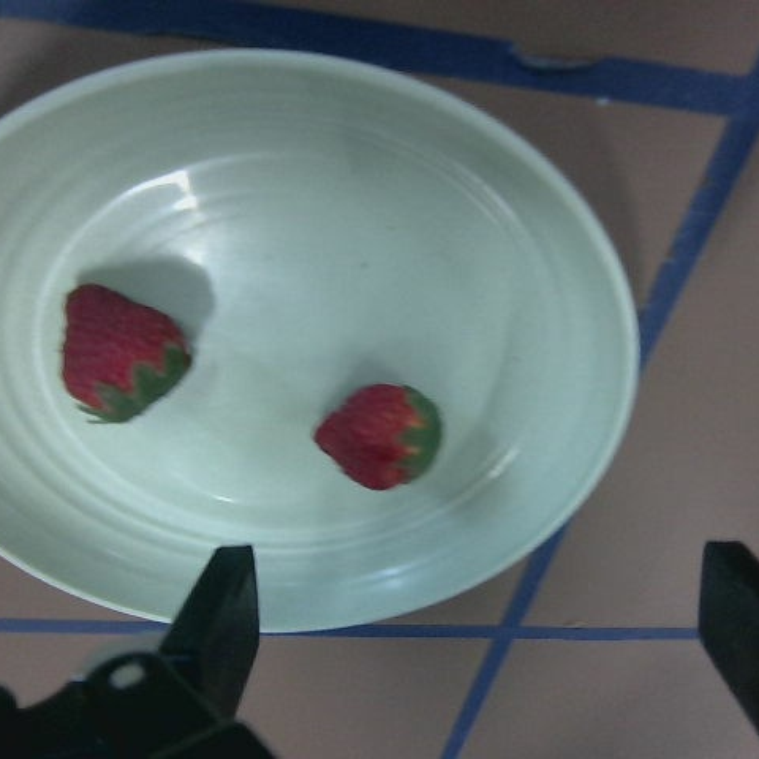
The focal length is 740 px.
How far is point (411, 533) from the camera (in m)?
0.257
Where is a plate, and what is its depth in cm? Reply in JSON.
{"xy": [342, 230], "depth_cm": 18.7}
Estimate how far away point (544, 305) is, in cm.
20.1
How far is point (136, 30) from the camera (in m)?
0.157
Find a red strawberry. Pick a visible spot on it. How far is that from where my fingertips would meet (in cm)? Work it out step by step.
Where the fingertips would meet: at (476, 557), depth ≈ 15.9 cm
Red strawberry: at (124, 348), depth ≈ 17.9 cm
Forward = object depth - fingertip depth = 17.9 - 15.9 = 2.0 cm
Right of the fingertips ≈ -8.4 cm
Down from the fingertips ≈ -4.6 cm
Distance = √(forward² + right² + down²) = √(2.0² + (-8.4)² + (-4.6)²) = 9.8 cm
